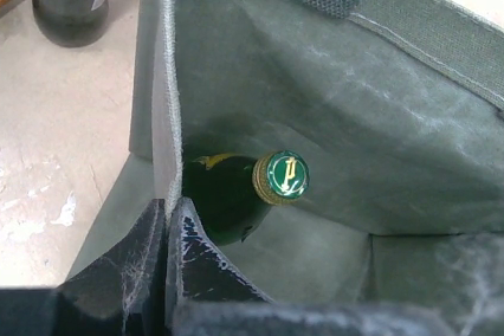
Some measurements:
- Robot, is the green bottle under 80 mm from your finger tips? True or false?
- false
- Is the grey-green canvas bag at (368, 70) on the gripper's line, within 38 mm? True or false?
- false
- camera to the grey-green canvas bag distance pls
(in mm) No need to be exact.
- It's 208 mm away.
